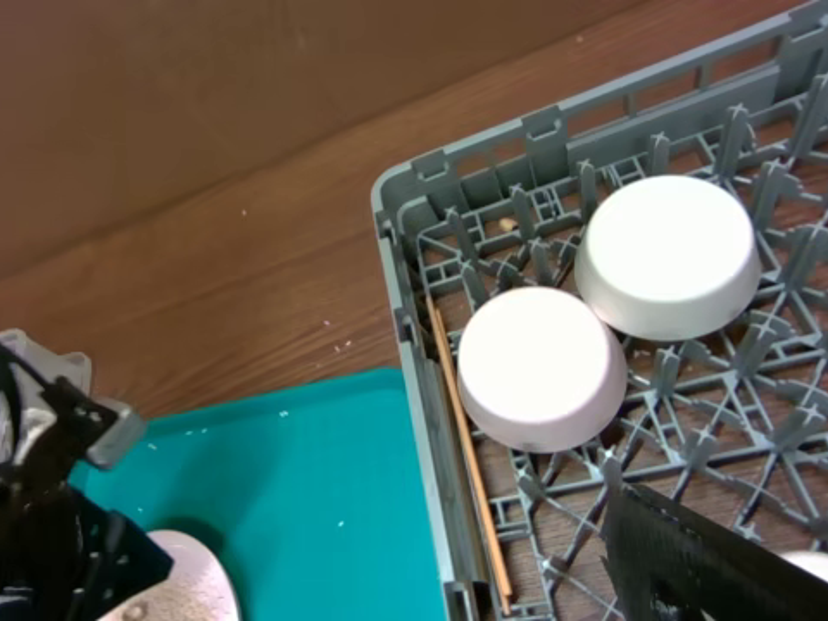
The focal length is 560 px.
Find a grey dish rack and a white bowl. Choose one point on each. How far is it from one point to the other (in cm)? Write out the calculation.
Grey dish rack: pixel (754, 428), depth: about 37.5 cm
White bowl: pixel (666, 273), depth: about 35.9 cm
Gap in the image plane: about 12.5 cm
Depth gap = 37.5 - 35.9 = 1.6 cm
Total distance = sqrt(gap in the image plane^2 + depth gap^2) = sqrt(12.5^2 + 1.6^2) = 12.6 cm
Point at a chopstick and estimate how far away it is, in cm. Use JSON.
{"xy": [433, 311], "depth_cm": 49.8}
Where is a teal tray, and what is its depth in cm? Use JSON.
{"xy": [275, 473], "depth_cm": 51.8}
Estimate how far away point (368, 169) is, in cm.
63.6
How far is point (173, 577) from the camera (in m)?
0.508
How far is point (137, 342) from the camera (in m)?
0.676
